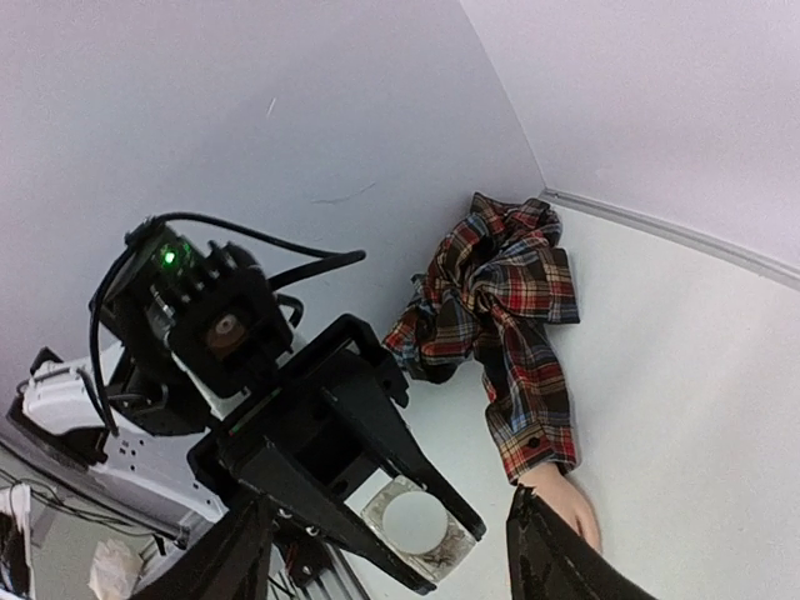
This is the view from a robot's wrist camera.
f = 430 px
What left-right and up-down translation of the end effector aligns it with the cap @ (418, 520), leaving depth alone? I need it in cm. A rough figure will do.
1 cm right / 3 cm down
